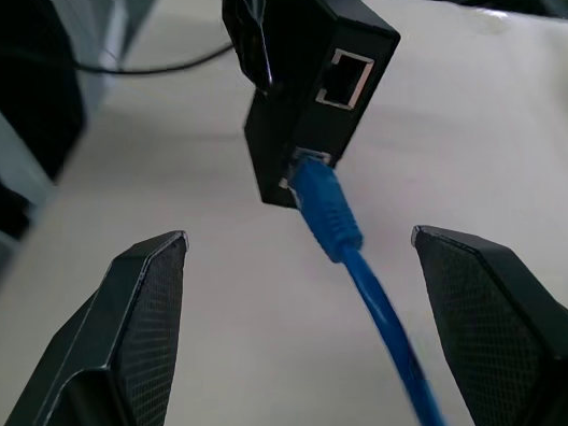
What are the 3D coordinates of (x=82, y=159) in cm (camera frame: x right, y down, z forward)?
(-15.2, -4.0, 31.3)

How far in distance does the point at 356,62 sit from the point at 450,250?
0.06 meters

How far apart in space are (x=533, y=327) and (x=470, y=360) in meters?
0.02

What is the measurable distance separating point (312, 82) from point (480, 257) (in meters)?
0.07

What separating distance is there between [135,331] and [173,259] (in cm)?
2.6

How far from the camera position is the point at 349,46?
0.12 meters

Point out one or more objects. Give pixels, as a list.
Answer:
- blue Ethernet cable (330,209)

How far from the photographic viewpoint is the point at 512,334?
67 millimetres

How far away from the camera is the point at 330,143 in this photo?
13.5cm

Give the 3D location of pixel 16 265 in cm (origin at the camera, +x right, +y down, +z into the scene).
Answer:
(-15.5, 3.0, 23.6)

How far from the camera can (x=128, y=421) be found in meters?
0.06

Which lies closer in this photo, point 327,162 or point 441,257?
point 441,257

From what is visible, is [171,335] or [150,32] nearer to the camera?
[171,335]

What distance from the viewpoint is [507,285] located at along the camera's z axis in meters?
0.07

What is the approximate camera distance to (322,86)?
0.404 ft

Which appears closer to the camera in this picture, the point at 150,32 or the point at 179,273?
the point at 179,273

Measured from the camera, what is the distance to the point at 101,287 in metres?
0.07

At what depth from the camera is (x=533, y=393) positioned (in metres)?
0.06
